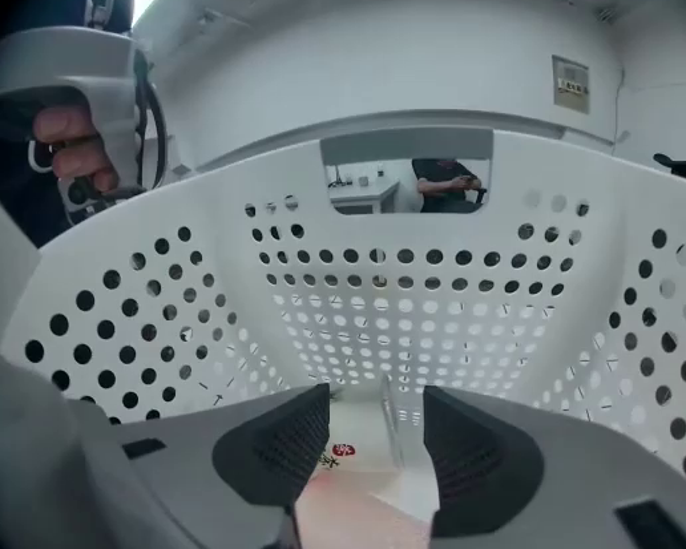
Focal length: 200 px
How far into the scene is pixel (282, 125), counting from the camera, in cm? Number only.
215
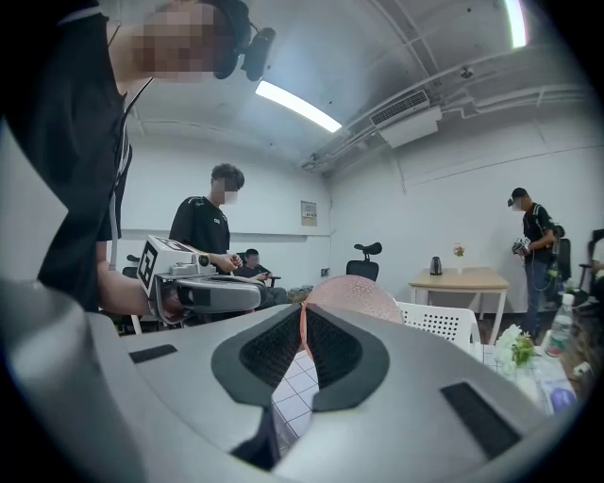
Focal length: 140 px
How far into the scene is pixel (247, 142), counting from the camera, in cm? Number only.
235
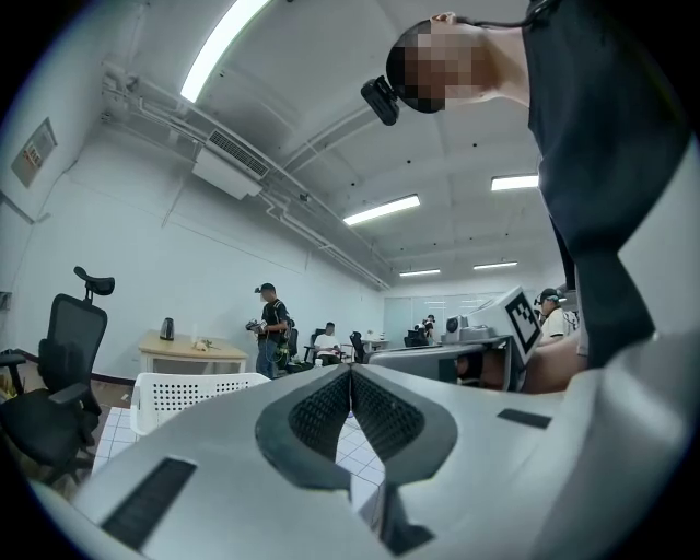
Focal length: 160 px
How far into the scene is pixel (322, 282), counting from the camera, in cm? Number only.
391
